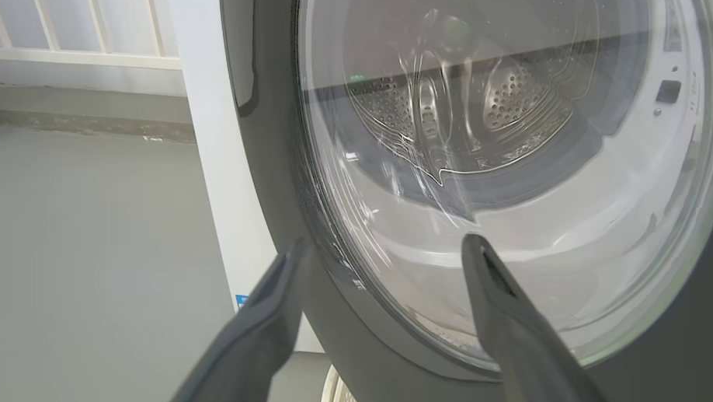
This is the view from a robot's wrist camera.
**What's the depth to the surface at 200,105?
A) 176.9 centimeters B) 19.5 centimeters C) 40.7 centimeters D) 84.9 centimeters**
C)

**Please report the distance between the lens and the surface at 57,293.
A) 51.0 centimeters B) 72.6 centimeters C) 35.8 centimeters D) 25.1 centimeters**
B)

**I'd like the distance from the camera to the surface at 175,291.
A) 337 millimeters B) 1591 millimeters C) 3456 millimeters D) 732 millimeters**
D)

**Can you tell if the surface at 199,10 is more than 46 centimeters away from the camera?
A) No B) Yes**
A)

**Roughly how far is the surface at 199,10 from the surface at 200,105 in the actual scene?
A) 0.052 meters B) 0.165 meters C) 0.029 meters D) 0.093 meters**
D)

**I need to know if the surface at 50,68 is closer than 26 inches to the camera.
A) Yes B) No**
B)

